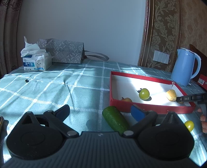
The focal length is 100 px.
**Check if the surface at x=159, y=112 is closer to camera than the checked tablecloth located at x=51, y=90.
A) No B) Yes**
B

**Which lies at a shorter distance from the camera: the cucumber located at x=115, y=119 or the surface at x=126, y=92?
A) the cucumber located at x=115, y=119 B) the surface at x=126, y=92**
A

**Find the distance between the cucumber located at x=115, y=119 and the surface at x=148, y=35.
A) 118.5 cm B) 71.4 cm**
B

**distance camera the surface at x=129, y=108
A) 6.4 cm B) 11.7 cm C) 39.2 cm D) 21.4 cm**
D

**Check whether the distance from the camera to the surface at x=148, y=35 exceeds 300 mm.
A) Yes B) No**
A

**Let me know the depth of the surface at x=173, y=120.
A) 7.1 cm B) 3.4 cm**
A

